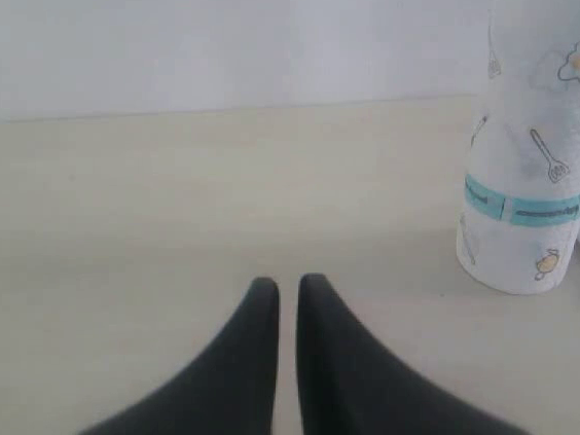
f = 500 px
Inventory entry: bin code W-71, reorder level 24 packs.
1. Where along the depth axis is pixel (5, 114), counting from the camera? Measure in cm. Leave out the unit.
66.4
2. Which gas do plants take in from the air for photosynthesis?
Carbon dioxide.
3. Tell me the distance between the camera and the paper towel roll located at (537, 131). Measure in cm. Leave out the unit.
30.7
4. From the camera, how far is pixel (425, 158)? Measure in cm. Leave out the unit.
54.4
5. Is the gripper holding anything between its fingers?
No, nothing.
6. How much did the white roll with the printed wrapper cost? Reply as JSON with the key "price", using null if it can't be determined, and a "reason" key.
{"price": null, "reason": "The photo doesn't show what it cost."}
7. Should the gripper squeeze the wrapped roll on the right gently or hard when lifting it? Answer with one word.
Gently
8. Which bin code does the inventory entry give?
The entry gives bin code W-71.
9. Give the 3D distance separating pixel (52, 111) and the paper towel roll located at (537, 131). Measure in cm. Leave out the unit.
58.9
